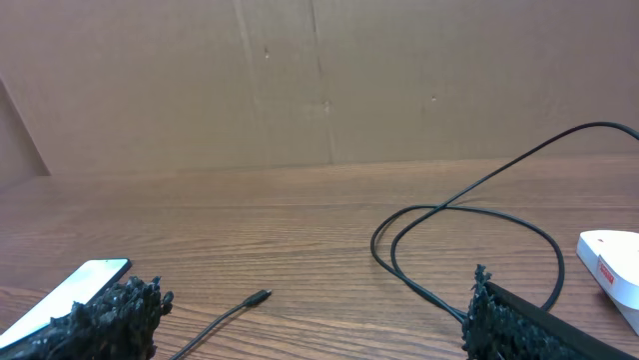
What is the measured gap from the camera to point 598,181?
456mm

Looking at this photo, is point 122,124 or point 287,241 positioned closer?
point 287,241

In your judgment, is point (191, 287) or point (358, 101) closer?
point (191, 287)

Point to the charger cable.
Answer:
[470,208]

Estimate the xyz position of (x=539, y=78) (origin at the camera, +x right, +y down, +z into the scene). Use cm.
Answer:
(35.1, -15.7, 50.5)

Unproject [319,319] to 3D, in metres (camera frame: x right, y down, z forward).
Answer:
(0.003, 0.138, 0.318)

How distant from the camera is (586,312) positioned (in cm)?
27.9

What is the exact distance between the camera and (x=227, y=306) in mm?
353

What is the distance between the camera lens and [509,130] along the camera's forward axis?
55.0cm

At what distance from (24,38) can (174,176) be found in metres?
0.46

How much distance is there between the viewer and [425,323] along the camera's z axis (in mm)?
295

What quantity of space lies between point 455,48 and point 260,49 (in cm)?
34.2

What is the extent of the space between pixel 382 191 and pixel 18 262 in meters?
0.59

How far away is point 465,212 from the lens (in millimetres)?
439

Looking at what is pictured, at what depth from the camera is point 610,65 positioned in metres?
0.47

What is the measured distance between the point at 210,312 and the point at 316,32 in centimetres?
46.8

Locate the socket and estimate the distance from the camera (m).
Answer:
[614,265], 0.258 m

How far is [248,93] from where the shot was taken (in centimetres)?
64.8

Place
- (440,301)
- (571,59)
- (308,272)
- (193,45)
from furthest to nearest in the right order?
(193,45), (571,59), (308,272), (440,301)
